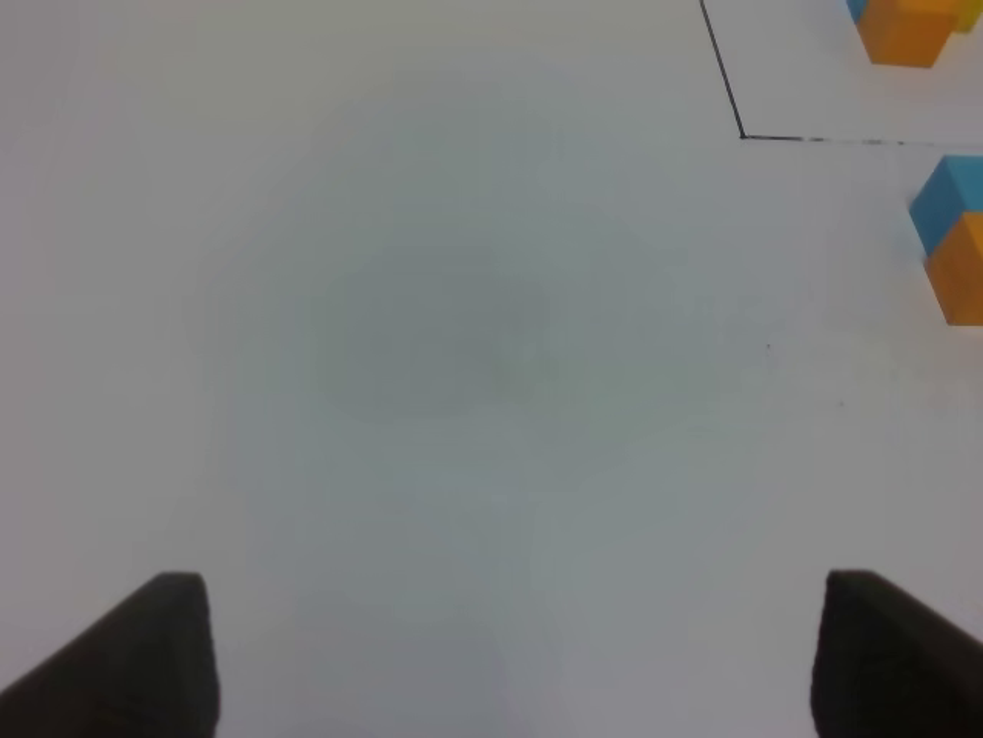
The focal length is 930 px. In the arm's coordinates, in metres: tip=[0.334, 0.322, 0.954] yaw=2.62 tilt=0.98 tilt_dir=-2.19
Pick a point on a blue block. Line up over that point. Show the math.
Blue block: at (954, 191)
Going straight down, the gripper lands: below the image
Offset right in the image ≈ 0.258 m
Offset up in the image ≈ 0.289 m
Image right, in the arm's axes = (cos(yaw), sin(yaw)) = (cos(2.62), sin(2.62)) = (-0.867, 0.498)
Image up, in the arm's axes = (-sin(yaw), cos(yaw)) = (-0.498, -0.867)
Move = offset right · image right + offset up · image up = 0.258 · (-0.867, 0.498) + 0.289 · (-0.498, -0.867) = (-0.368, -0.122) m
Goal = tip + move = (0.334, 0.322) + (-0.368, -0.122) = (-0.034, 0.200) m
Length of the move = √((-0.368)² + (-0.122)²) = 0.388 m
Lined up to begin with (within 0.02 m)? 0.388 ≥ 0.02, so no
